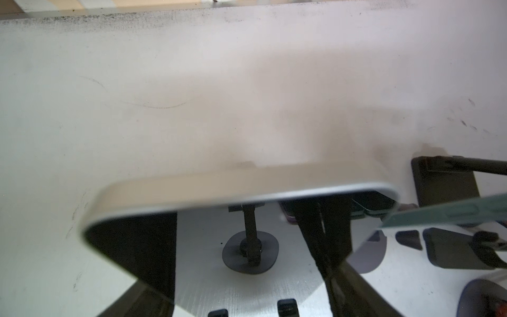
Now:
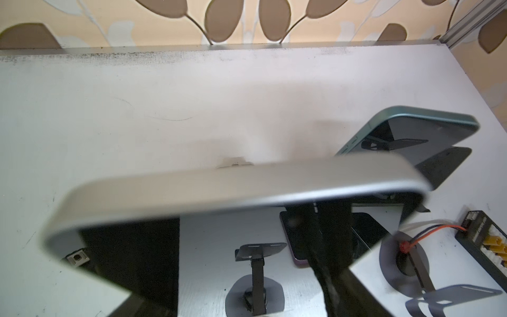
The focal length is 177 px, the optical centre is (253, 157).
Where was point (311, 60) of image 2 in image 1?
[355, 19]
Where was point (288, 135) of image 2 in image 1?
[320, 130]
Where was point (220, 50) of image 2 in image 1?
[226, 7]
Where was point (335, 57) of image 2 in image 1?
[391, 14]
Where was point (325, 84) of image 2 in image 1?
[376, 53]
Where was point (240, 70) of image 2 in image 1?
[253, 35]
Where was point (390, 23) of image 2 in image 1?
out of view
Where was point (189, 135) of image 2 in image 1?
[180, 129]
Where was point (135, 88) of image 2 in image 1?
[109, 64]
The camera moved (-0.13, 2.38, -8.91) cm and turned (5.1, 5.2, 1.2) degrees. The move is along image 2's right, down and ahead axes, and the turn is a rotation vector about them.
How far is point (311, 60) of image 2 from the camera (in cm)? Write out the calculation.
Match in image 1: (355, 19)
Lens distortion: small, but non-square pixels can throw off triangulation
Depth by eye: about 39.2 cm
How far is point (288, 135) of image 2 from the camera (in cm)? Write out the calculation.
Match in image 1: (320, 130)
Lens distortion: small
Without the rotation = (320, 130) rotated by (-5.1, -5.2, -1.2) degrees = (301, 145)
Disparity in x = 301 - 288 = 13 px
Pixels from centre = 301 - 253 = 48 px
Depth = (focal length * move right - pixels from centre * move ahead) / disparity = (177 * (-0.13) - 48 * (-8.91)) / 13 = (-23.01 - (-427.68)) / 13 = 404.67 / 13 = 31.1 cm
